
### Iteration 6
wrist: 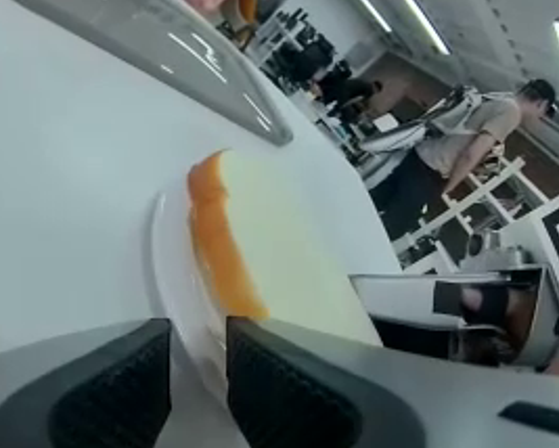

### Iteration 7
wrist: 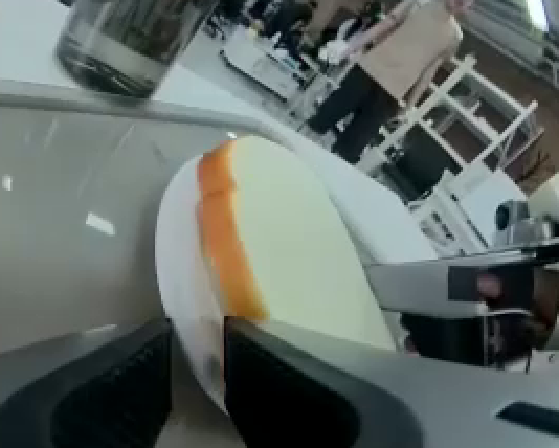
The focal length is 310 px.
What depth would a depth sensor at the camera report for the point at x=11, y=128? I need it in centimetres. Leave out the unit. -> 10.7
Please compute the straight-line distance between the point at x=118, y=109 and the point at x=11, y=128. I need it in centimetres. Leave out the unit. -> 7.6
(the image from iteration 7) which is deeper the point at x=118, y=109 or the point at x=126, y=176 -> point at x=118, y=109
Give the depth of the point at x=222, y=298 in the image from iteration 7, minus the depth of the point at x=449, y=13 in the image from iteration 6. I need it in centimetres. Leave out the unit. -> -362.5
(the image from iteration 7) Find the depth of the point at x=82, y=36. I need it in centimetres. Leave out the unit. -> 14.2
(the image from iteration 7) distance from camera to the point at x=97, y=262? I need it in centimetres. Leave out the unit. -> 11.1
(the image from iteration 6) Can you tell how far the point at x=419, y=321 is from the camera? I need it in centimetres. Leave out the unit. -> 20.3
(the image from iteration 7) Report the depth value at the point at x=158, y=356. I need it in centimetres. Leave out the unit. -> 9.6
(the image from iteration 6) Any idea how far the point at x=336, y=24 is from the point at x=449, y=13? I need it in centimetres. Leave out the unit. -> 172.7
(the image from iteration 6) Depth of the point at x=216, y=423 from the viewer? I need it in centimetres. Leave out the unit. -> 11.3
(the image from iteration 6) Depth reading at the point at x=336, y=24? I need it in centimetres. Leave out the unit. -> 456.0
